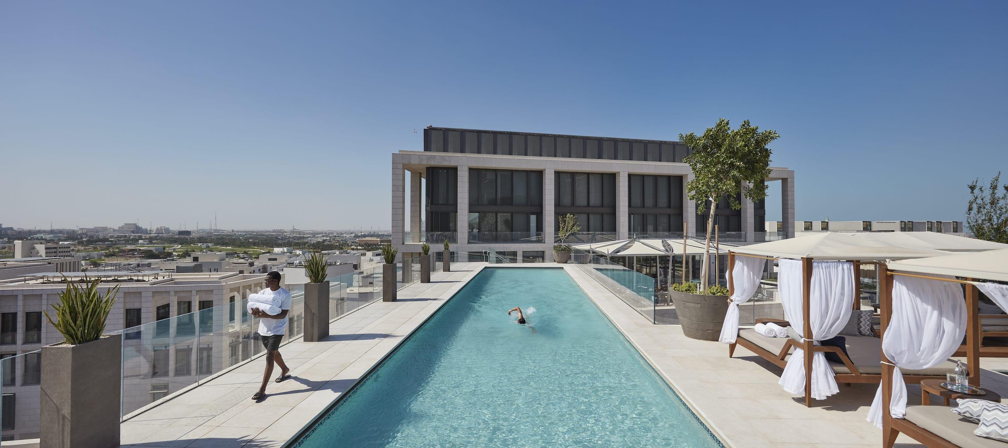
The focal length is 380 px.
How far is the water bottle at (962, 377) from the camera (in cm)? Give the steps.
Opposite edges: (961, 362), (962, 392)
Actual size ≈ 30.5 cm
Size in the image = √((962 - 961)² + (392 - 362)²) = 30 px
Distance = focal length × actual size / size in the image = 380 × 30.5 / 30 = 386.3 cm
